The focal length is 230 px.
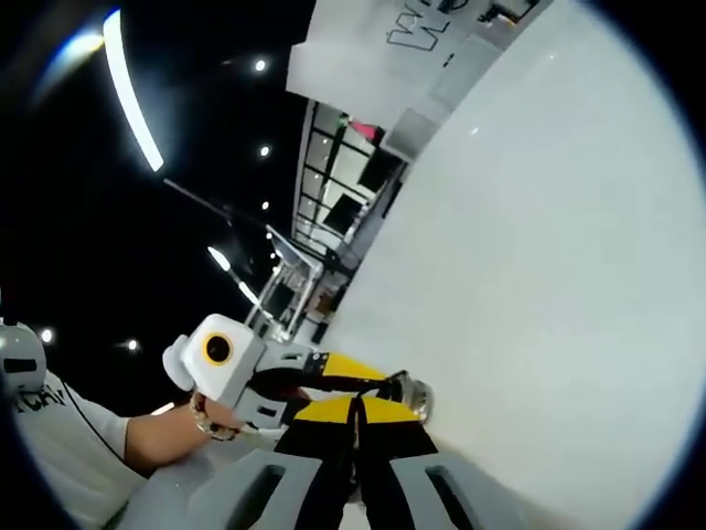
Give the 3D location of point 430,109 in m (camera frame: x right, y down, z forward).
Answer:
(0.747, -1.722, 1.762)

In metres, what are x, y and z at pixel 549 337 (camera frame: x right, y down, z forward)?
(0.082, 0.023, 0.071)

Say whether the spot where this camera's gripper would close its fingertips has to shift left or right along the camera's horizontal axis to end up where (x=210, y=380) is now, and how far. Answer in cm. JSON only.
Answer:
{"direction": "left", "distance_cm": 11.8}

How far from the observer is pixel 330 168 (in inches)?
154.49

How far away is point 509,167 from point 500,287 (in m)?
0.13

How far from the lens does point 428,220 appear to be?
1.069 ft

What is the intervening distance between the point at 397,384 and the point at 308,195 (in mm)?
5231

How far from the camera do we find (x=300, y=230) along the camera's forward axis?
586.5cm

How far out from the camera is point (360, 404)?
96mm

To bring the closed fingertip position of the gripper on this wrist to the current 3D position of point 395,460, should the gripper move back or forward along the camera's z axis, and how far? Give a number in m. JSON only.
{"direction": "back", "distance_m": 0.074}

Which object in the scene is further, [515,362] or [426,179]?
[426,179]

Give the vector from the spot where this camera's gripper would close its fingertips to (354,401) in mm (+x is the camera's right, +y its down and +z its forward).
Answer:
(-5, -8, -29)

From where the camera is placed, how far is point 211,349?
15.5 centimetres

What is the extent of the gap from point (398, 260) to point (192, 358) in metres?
0.31

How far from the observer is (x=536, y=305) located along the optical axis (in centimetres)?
8.7

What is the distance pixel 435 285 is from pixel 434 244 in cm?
7.5

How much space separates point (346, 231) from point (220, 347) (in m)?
2.86

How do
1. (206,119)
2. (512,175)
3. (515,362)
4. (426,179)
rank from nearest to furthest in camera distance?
(515,362)
(512,175)
(426,179)
(206,119)

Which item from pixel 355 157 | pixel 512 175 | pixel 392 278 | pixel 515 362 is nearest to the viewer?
pixel 515 362

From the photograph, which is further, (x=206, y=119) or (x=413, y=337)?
(x=206, y=119)

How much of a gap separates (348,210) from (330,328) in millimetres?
2558

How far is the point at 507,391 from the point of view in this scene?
0.256 ft

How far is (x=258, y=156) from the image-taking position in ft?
9.89

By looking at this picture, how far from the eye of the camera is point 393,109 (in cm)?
191.0

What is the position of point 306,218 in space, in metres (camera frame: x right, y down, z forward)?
(-1.228, -1.603, 5.526)

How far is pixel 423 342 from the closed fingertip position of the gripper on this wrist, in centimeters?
6.8

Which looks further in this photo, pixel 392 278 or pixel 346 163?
pixel 346 163
